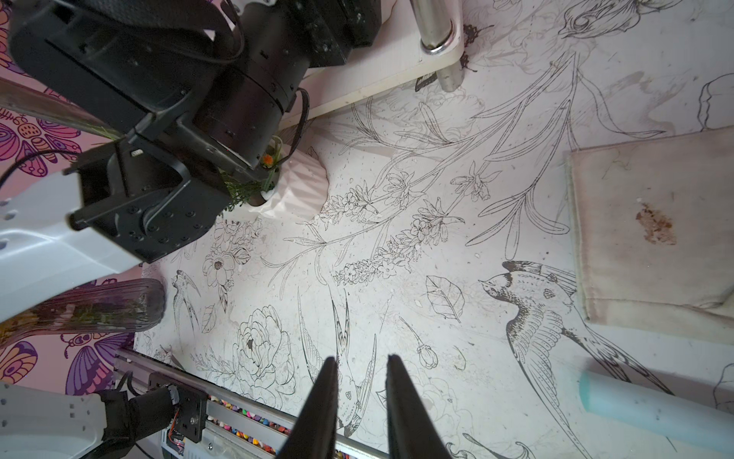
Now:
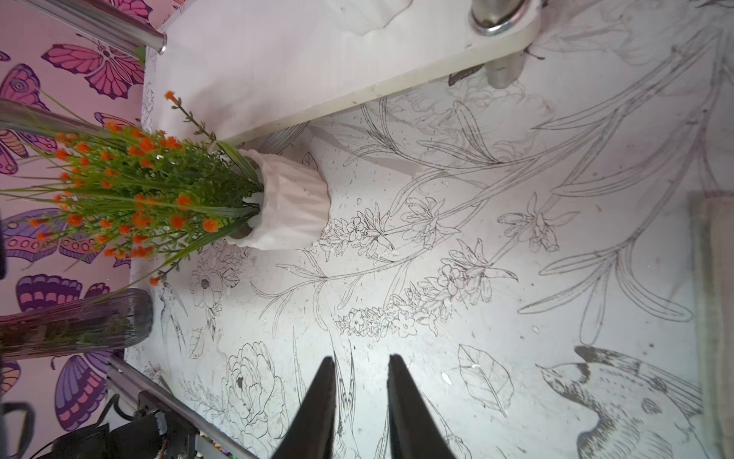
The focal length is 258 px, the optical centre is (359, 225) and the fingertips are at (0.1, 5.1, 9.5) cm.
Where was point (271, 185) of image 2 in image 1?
[285, 163]
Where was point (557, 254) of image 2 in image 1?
[489, 201]
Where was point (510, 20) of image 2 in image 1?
[444, 45]
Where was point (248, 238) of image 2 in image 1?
[265, 205]
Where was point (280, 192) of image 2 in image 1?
[291, 169]
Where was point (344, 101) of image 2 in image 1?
[340, 102]
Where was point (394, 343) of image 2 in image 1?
[379, 284]
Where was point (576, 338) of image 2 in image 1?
[503, 256]
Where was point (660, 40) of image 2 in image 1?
[543, 58]
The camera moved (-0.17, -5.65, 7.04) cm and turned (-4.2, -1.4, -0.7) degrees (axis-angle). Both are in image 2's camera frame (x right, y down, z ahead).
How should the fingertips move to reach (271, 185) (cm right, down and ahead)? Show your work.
Same point in image 1: (285, 163)
Lens distortion: small, but non-square pixels can throw off triangulation
Depth by eye ≈ 22.3 cm
Right of the camera ≈ -7.6 cm
Down from the camera ≈ -3.2 cm
Offset = (right, down, depth) - fingertips = (-7.6, -3.2, 22.3) - (0.1, 5.1, 9.5) = (-7.7, -8.3, 12.8) cm
If I closed now, would that point be between the fingertips? no
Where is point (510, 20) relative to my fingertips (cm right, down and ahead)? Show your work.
Same point in image 1: (444, 45)
Lens distortion: small
With the camera's turn undone = (444, 45) rotated by (4.2, 1.4, 0.7) degrees = (459, 15)
Parallax in x = 459 - 510 = -51 px
Pixels from centre = 459 - 359 = 100 px
Depth = (focal length · move right - pixels from centre · move ahead) / parallax = (258 · (-0.17) - 100 · 7.04) / (-51) = (-43.86 - 704) / (-51) = -747.86 / (-51) = 14.7 cm
Right of the camera ≈ 8.6 cm
Down from the camera ≈ -10.9 cm
Offset = (right, down, depth) - fingertips = (8.6, -10.9, 14.7) - (0.1, 5.1, 9.5) = (8.5, -16.0, 5.2) cm
If I closed now, would that point be between the fingertips? no
